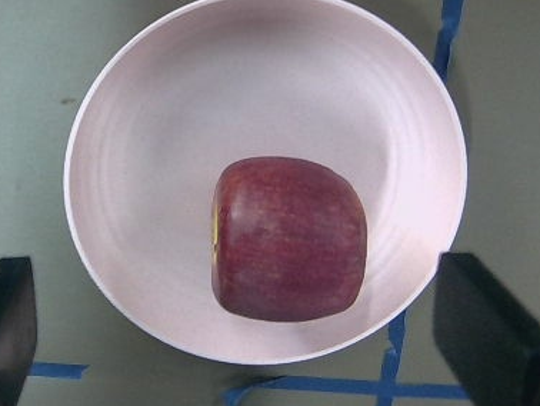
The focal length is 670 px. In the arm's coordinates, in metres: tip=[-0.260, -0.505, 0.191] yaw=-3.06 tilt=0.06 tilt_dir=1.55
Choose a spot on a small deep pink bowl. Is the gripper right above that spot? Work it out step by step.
Small deep pink bowl: at (247, 73)
Where the gripper would land: (217, 89)
Gap right in the picture: about 0.015 m
Gap up in the picture: about 0.008 m
Picture right, in the arm's axes = (cos(yaw), sin(yaw)) = (cos(-3.06), sin(-3.06)) = (-0.997, -0.082)
Picture up, in the arm's axes = (-sin(yaw), cos(yaw)) = (0.082, -0.997)
Move = gap right * picture right + gap up * picture up = 0.015 * (-0.997, -0.082) + 0.008 * (0.082, -0.997) = (-0.014, -0.009) m
New position = tip + move = (-0.260, -0.505) + (-0.014, -0.009) = (-0.274, -0.514) m
Length of the move = sqrt((-0.014)^2 + (-0.009)^2) = 0.017 m
Lined up (within 0.02 m)? 0.017 < 0.02, so yes
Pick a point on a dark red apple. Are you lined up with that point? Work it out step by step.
Dark red apple: at (289, 263)
Where the gripper would land: (217, 89)
Gap right in the picture: about 0.028 m
Gap up in the picture: about -0.059 m
Picture right, in the arm's axes = (cos(yaw), sin(yaw)) = (cos(-3.06), sin(-3.06)) = (-0.997, -0.082)
Picture up, in the arm's axes = (-sin(yaw), cos(yaw)) = (0.082, -0.997)
Move = gap right * picture right + gap up * picture up = 0.028 * (-0.997, -0.082) + (-0.059) * (0.082, -0.997) = (-0.033, 0.057) m
New position = tip + move = (-0.260, -0.505) + (-0.033, 0.057) = (-0.293, -0.448) m
Length of the move = sqrt((-0.033)^2 + 0.057^2) = 0.066 m
Lined up (within 0.02 m)? 0.066 >= 0.02, so no
